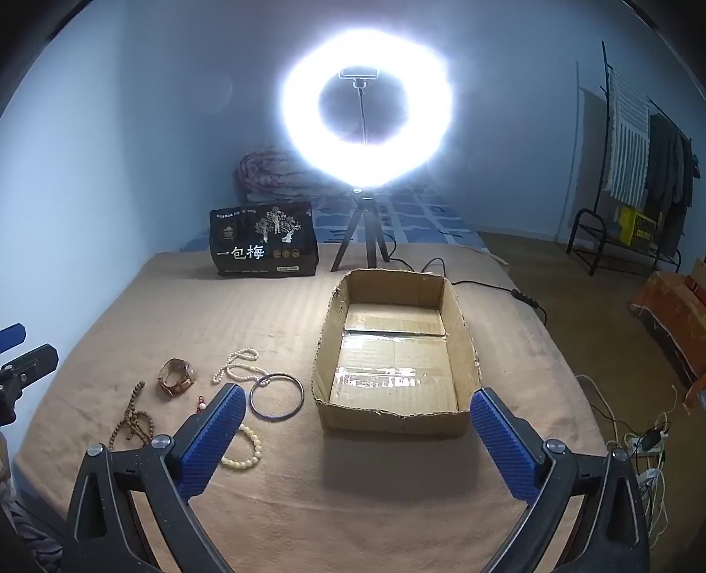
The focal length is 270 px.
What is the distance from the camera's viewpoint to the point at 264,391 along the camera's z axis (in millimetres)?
324

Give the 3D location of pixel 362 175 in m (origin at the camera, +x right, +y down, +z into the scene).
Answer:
(0.013, -0.230, 0.438)

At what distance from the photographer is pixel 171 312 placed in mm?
459

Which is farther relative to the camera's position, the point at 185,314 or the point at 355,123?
the point at 185,314

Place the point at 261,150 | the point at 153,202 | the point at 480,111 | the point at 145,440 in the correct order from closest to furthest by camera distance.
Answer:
the point at 145,440
the point at 153,202
the point at 261,150
the point at 480,111

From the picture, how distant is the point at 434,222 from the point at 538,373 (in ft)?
2.237

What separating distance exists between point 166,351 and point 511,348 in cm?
56.2

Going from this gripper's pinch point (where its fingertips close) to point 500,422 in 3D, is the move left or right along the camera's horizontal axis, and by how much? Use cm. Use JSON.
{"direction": "right", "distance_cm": 5.0}

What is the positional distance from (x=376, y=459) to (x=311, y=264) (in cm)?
40.4

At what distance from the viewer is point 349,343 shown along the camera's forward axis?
1.274 ft

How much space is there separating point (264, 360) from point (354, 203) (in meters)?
0.887

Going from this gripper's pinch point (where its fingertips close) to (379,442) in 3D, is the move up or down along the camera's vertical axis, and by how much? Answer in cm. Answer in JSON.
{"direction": "down", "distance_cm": 11.1}

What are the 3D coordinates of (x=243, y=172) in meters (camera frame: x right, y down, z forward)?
(-0.517, -0.624, 1.081)

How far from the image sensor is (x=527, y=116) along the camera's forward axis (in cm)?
120.2

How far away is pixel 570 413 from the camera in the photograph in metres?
0.264

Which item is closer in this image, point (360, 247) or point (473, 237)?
point (360, 247)

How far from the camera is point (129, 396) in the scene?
291 mm

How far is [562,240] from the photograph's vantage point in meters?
1.674

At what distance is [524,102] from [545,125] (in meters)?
0.224

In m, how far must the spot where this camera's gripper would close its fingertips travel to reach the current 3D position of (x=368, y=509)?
0.176

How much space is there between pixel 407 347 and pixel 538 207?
1922 millimetres

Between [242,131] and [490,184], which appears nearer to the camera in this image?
[242,131]

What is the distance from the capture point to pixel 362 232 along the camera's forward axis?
2.605ft

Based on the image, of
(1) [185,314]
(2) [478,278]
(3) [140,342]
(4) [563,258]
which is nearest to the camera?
(3) [140,342]

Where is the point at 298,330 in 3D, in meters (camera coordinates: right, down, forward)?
(-0.089, 0.038, 0.421)

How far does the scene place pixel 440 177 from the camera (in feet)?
5.105

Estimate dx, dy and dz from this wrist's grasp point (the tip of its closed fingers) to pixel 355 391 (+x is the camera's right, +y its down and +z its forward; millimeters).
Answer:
(0, 66, 188)
